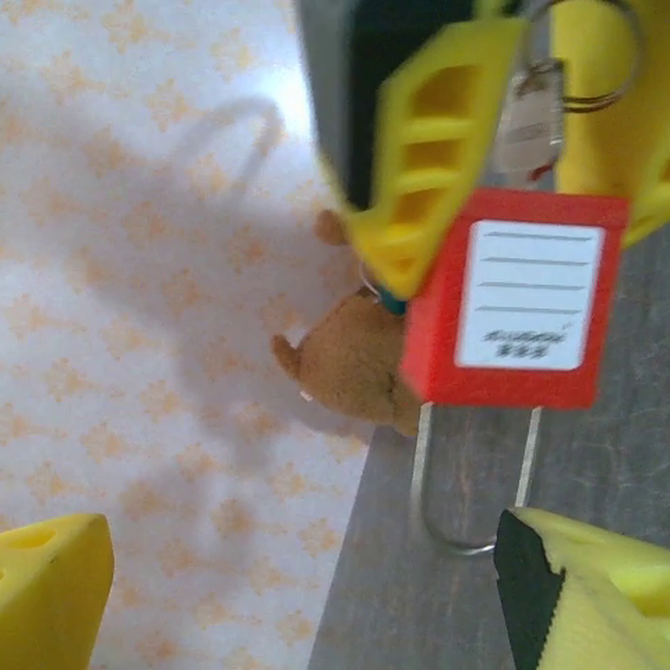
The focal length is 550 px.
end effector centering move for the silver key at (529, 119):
right: 0.047 m; up: 0.063 m
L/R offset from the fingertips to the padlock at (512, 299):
right: 0.044 m
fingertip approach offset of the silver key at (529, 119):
0.051 m
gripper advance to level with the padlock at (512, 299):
0.035 m
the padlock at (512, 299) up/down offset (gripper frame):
up: 0.030 m
